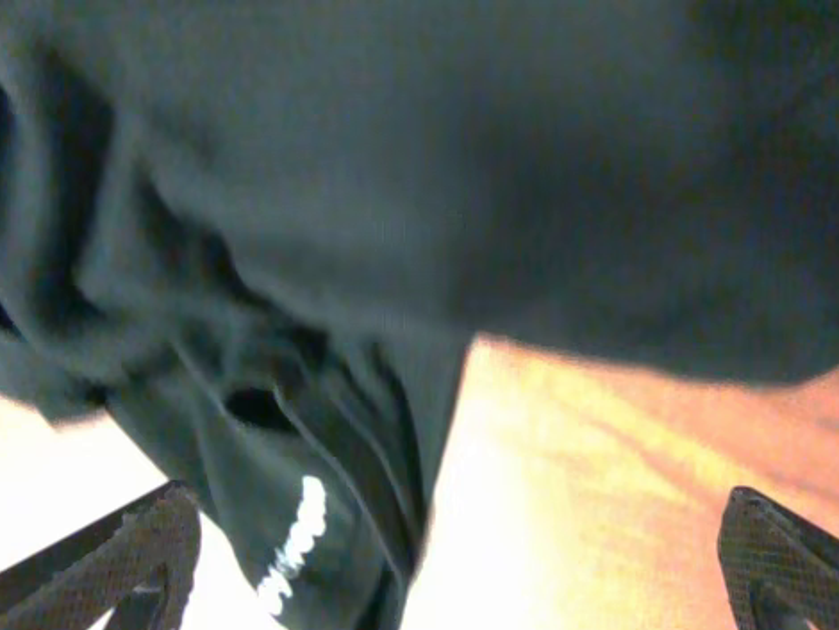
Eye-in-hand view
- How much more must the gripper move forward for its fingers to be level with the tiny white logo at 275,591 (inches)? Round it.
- About 3 inches
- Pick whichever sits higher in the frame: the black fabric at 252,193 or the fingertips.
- The black fabric at 252,193
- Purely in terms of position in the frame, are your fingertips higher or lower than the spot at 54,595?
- Higher
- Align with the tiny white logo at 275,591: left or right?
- Left
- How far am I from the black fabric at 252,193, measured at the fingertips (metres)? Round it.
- About 0.17 metres
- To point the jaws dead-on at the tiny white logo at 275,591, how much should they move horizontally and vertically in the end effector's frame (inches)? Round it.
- 3 inches left, 5 inches down
